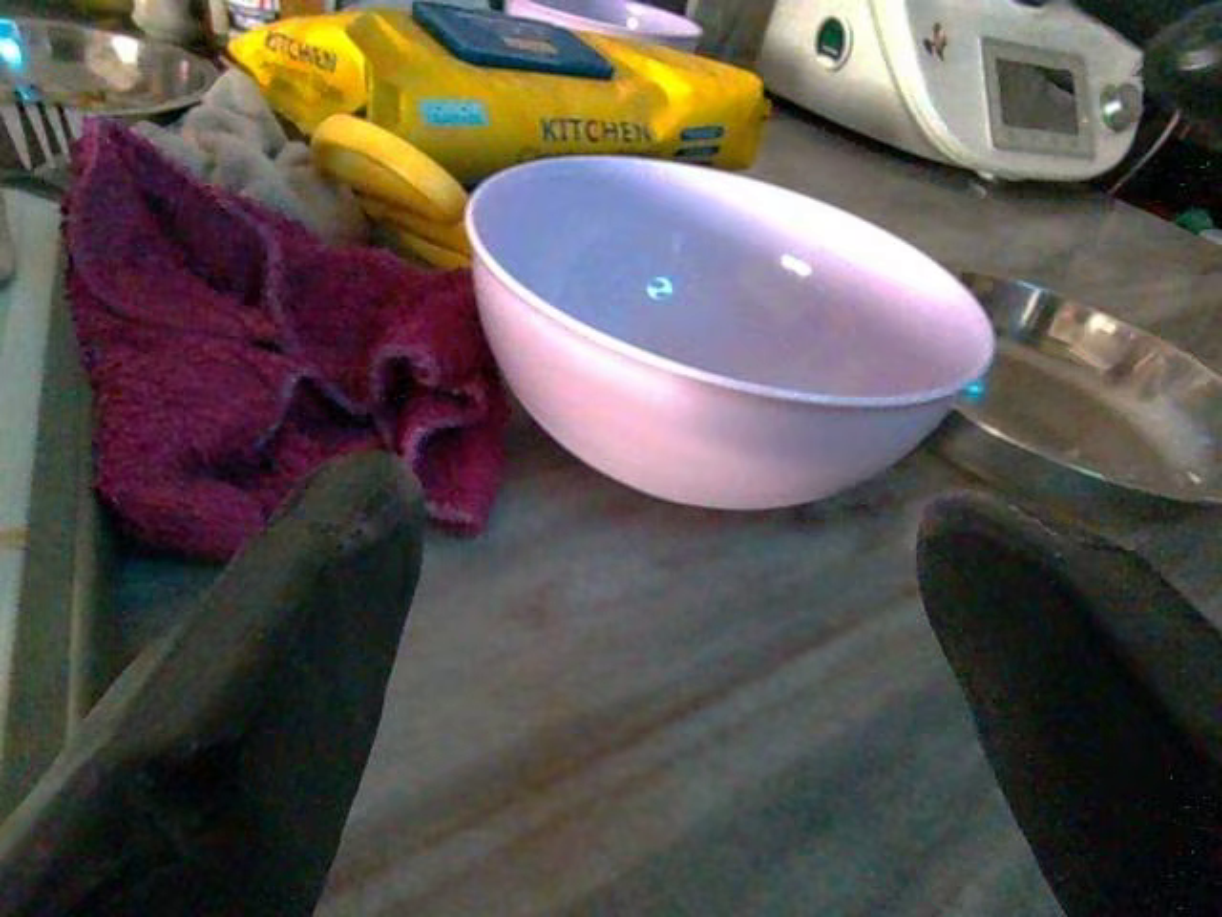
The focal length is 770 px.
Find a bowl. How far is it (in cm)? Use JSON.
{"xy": [724, 327], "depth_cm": 25.7}
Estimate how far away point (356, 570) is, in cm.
7.5
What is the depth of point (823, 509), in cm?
22.5
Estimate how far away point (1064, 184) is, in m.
0.600
